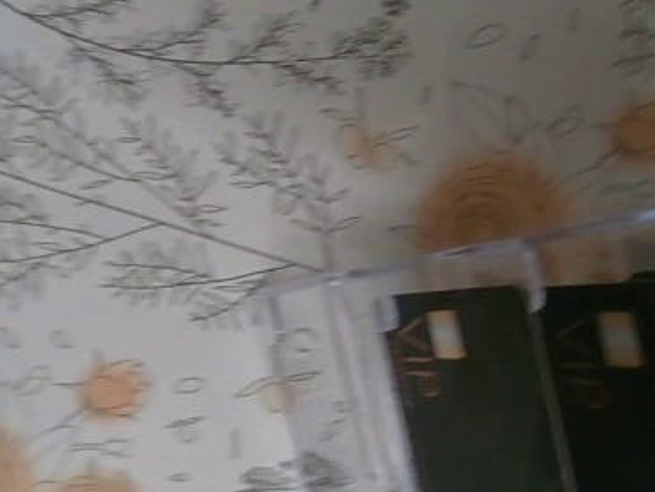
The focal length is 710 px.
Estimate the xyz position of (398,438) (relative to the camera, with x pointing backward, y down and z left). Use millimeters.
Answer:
(-207, 57, -21)

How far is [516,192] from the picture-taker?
21.1 cm

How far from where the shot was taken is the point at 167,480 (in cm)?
20.2

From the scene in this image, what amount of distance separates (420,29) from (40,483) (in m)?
0.173

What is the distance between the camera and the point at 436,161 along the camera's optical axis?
0.210 m

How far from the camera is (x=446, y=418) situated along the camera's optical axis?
0.168 meters

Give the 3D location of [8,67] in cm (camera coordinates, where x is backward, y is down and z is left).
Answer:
(-20.0, -5.2, 9.2)

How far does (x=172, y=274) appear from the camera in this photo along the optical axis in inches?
7.98

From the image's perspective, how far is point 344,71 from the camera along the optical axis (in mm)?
208

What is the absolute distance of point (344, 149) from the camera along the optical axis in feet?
0.680

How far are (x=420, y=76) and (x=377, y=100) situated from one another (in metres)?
0.014

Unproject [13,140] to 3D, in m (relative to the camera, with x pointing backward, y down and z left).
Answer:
(-0.200, -0.031, 0.091)

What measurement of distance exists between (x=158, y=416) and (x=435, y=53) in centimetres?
13.3

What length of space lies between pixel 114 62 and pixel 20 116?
0.031m

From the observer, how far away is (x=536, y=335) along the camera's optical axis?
150mm

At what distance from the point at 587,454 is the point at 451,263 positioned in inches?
2.98

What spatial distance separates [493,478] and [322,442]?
0.195ft

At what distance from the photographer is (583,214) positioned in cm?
21.3
